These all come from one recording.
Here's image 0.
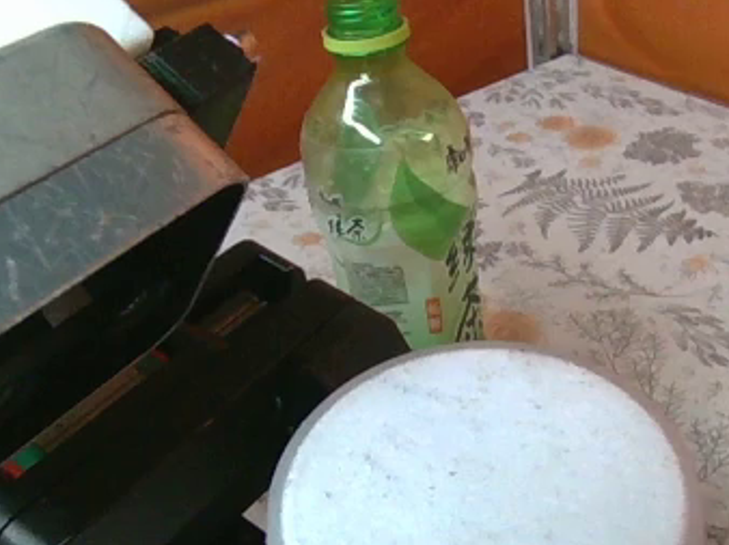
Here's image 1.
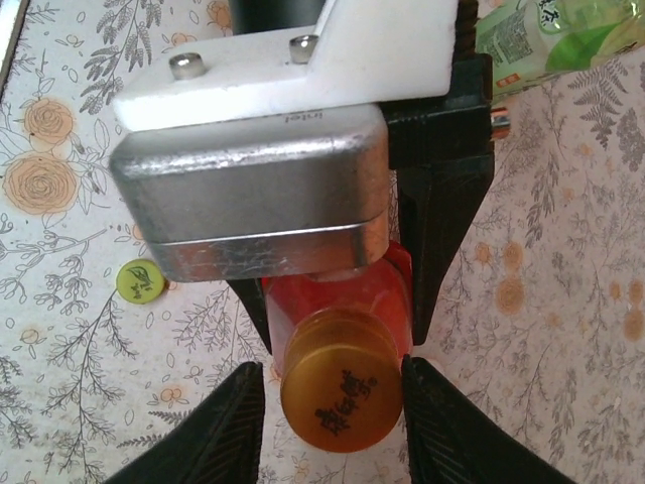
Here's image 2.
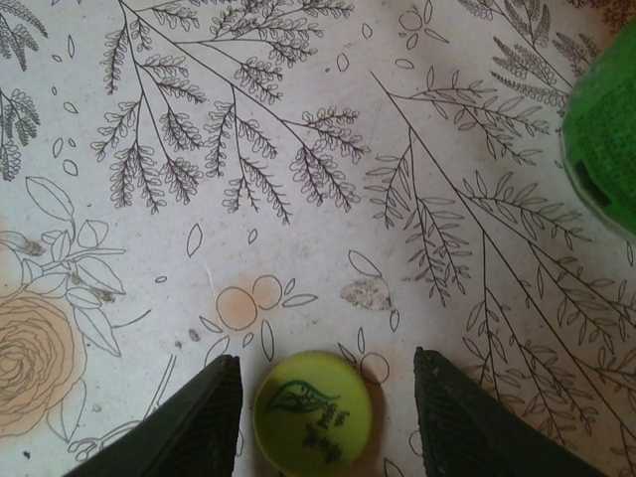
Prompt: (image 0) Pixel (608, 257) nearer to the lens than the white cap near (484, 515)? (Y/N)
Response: N

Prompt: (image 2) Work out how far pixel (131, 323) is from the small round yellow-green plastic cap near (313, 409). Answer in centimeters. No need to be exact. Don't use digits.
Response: Six centimetres

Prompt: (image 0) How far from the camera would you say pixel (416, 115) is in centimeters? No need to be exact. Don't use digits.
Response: Thirty-one centimetres

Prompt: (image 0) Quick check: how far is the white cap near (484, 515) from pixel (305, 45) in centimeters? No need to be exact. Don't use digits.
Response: Seventy-two centimetres

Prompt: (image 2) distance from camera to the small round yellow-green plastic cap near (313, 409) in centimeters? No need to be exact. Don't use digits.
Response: Ten centimetres

